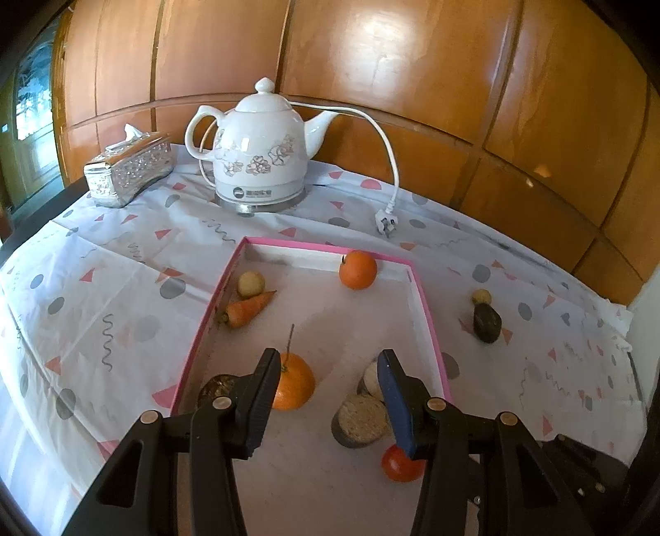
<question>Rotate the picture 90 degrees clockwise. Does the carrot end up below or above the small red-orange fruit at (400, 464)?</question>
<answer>Above.</answer>
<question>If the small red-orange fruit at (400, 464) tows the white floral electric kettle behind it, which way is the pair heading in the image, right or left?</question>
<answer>Right.</answer>
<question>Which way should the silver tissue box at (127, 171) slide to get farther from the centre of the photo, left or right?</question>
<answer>Left.</answer>
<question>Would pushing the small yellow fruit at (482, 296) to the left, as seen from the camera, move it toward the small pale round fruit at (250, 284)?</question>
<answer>Yes.</answer>
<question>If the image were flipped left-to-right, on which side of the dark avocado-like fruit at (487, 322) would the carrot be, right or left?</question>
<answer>Right.</answer>
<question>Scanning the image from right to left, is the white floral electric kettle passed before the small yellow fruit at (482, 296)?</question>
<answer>No.</answer>
